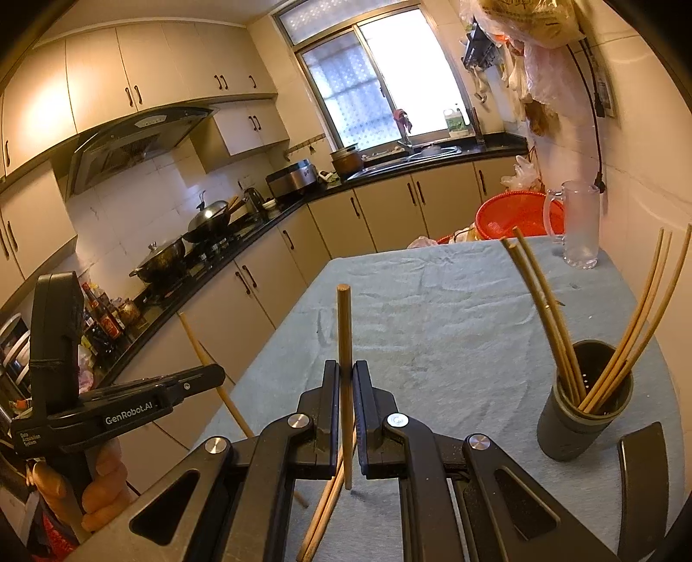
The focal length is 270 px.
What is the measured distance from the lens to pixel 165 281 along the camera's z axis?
1.101 m

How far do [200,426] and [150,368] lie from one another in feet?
1.116

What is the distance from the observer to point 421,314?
16.87 inches

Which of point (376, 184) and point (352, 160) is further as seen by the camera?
point (352, 160)

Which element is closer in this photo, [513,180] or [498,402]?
[498,402]

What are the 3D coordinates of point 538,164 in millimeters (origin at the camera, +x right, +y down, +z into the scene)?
(947, -643, 876)

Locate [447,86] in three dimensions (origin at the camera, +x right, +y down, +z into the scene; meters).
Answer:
(0.789, -1.562, 1.352)

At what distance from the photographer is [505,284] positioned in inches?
15.85

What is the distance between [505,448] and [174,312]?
1.077 meters

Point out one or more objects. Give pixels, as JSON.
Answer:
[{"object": "holder", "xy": [584, 415]}]

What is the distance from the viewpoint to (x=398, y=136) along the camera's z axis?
70.21 inches

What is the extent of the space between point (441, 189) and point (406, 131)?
20.87 inches

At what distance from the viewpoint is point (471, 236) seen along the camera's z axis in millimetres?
800

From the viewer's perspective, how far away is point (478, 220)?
2.505 ft

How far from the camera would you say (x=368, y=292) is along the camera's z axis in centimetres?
54.8

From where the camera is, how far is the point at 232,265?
116.2 cm

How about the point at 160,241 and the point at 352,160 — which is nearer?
the point at 160,241

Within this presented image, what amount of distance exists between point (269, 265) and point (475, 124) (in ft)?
5.417
